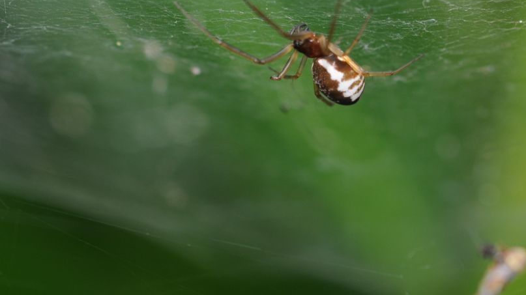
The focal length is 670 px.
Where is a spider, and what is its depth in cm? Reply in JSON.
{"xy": [311, 45], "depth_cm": 4.2}
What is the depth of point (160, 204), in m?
0.052
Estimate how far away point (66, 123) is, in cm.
5.4
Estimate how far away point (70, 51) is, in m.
0.050
